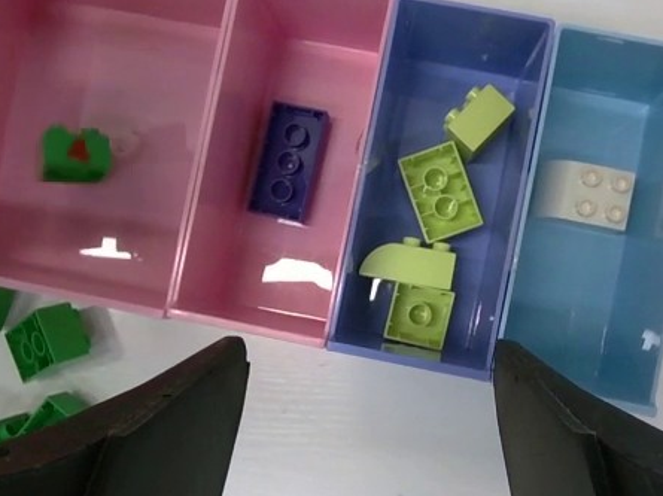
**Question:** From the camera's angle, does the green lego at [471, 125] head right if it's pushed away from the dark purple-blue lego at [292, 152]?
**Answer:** Yes.

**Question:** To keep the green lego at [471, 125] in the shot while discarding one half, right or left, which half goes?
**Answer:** Left.

